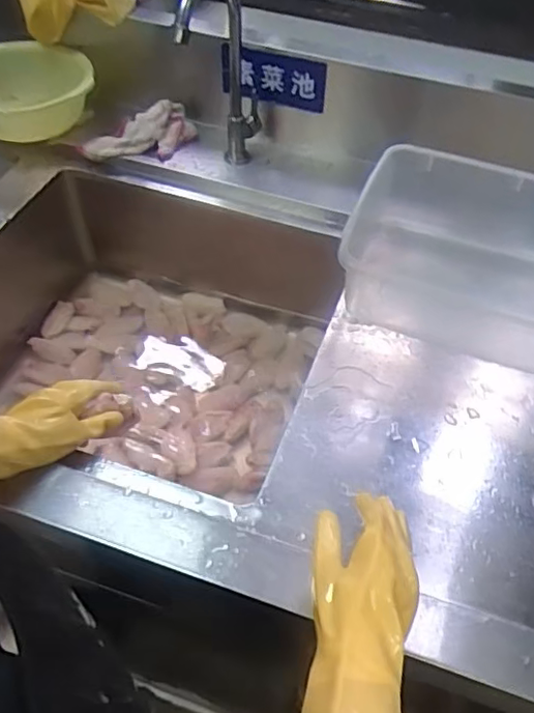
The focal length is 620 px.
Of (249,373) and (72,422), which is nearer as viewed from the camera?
(72,422)

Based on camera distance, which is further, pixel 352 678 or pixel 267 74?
pixel 267 74

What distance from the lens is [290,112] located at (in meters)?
0.98

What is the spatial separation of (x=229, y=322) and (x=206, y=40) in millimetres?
440

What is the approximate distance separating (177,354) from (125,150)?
0.34 m

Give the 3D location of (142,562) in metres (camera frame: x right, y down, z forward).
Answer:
(-0.116, 0.192, 0.577)

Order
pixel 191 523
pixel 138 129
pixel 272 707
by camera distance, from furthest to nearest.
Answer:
pixel 272 707, pixel 138 129, pixel 191 523

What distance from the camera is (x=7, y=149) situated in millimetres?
1044

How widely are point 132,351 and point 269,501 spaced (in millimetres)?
486

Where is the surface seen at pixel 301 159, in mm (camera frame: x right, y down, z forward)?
(58, -322, 1017)

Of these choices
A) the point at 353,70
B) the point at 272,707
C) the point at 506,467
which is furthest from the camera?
the point at 272,707

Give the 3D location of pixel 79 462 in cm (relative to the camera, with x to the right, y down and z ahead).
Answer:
(-19.9, 11.3, 66.1)

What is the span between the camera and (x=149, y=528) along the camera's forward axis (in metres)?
0.60

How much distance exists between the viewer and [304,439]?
2.249 feet

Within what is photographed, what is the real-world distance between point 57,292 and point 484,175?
74.1 cm

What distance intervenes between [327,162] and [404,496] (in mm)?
594

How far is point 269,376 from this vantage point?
1.01 m

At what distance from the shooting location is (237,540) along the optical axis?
0.59 metres

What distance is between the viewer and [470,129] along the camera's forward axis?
0.90 m

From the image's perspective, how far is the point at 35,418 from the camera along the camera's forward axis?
2.045 feet

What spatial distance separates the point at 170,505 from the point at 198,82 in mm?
724

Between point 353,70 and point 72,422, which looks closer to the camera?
point 72,422

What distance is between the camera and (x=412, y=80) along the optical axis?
891 millimetres
